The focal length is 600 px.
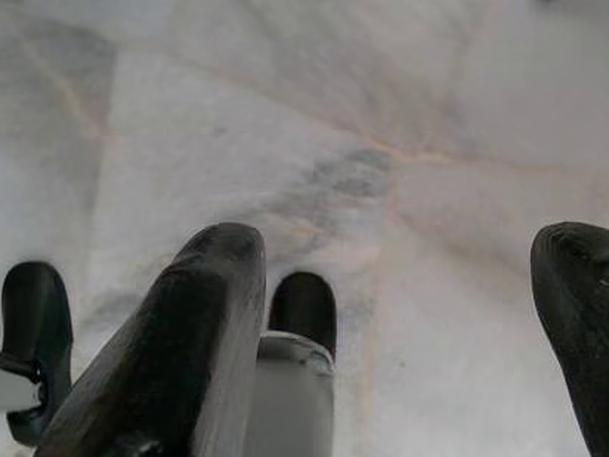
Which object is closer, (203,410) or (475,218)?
(203,410)

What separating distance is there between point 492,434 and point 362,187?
11.82 inches

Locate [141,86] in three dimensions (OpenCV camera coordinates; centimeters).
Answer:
(-18.6, -16.1, 67.3)

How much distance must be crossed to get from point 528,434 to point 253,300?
2.133ft

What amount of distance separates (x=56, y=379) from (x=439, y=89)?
0.49 m

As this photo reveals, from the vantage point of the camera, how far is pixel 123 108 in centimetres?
67.4

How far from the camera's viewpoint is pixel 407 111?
0.65m

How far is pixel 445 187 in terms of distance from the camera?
649 mm

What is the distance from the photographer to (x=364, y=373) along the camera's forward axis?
0.66 meters

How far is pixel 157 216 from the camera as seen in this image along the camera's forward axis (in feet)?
2.21

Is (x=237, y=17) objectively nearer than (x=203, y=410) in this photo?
No

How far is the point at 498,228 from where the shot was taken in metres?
0.65

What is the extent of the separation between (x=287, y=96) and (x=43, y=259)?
0.33m

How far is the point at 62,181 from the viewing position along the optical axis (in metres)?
0.68

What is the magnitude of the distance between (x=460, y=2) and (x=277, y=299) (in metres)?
0.38

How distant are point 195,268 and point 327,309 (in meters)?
0.58

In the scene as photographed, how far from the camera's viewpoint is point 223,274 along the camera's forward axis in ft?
0.25

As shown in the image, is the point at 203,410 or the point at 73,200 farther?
the point at 73,200

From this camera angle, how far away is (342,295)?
2.174 ft

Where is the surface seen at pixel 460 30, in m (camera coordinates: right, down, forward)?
(0.168, -0.216, 0.643)

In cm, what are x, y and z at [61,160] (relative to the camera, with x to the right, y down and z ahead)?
(-27.5, -7.7, 67.7)
